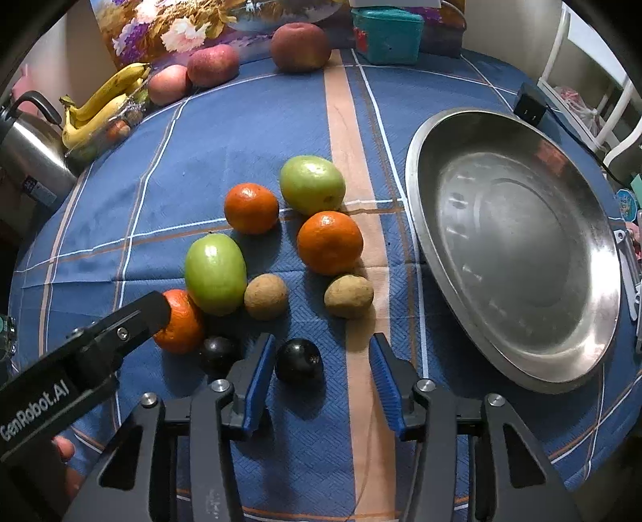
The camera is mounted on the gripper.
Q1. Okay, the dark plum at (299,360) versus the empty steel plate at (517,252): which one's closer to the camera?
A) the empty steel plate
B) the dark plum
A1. B

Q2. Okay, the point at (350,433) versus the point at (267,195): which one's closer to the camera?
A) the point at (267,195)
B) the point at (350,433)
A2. B

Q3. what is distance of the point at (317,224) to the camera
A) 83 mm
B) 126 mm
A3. B

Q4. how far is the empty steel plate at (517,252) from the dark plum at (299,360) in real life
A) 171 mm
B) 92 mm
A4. A

